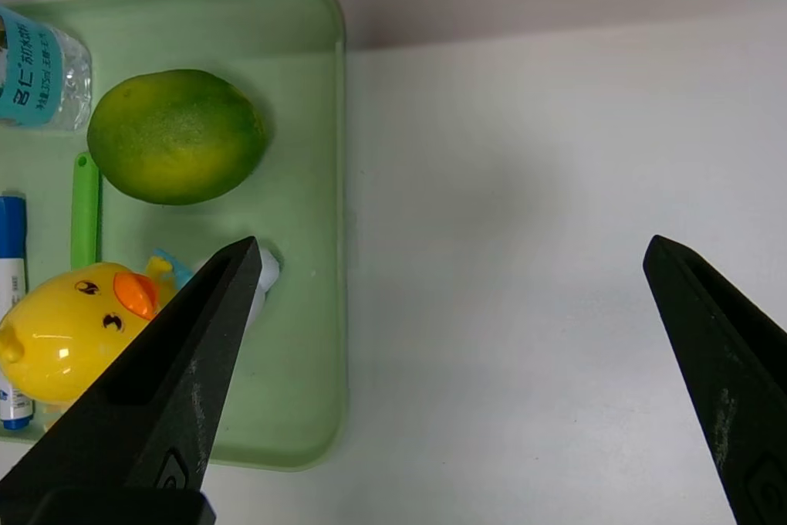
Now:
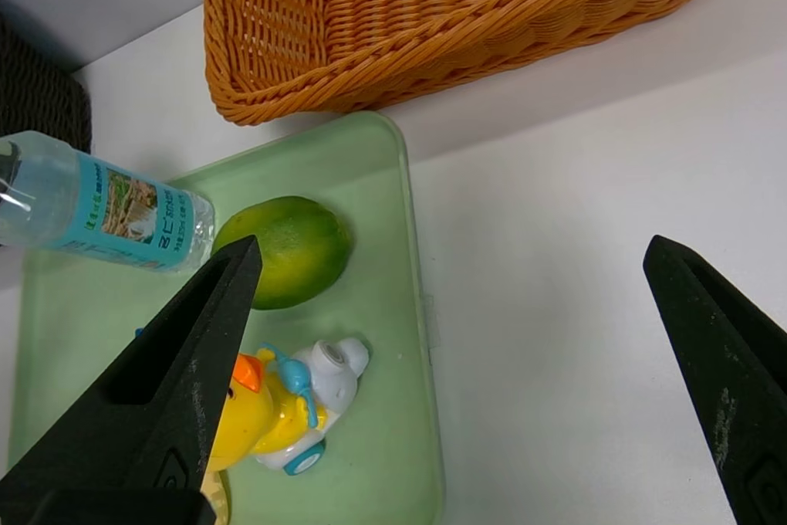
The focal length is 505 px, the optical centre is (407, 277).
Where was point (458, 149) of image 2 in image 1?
[406, 43]
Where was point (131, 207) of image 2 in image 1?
out of view
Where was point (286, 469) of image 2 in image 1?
hidden
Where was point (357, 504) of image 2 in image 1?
[255, 415]
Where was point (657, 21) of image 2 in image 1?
out of view
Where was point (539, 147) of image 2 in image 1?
[497, 62]
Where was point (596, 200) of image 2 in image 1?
[545, 139]
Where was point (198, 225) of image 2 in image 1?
[69, 74]
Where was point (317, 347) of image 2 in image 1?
hidden
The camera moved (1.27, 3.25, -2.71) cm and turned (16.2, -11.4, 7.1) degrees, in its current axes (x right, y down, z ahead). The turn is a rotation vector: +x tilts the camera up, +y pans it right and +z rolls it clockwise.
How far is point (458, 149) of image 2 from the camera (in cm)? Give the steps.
Same point in image 1: (406, 43)
Lens distortion: small
Without the rotation = (406, 43) rotated by (-16.2, 11.4, -7.1) degrees = (485, 194)
Parallax in y = 194 - 149 = 45 px
Pixels from centre = 194 - 277 = -83 px
Depth = (focal length × move down - pixels from centre × move ahead) / parallax = (505 × 3.25 - (-83) × (-2.71)) / 45 = (1641.25 - 224.93) / 45 = 1416.32 / 45 = 31.5 cm
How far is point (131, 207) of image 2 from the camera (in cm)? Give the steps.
Same point in image 1: out of view, so can't triangulate
Estimated depth ≈ 30.9 cm
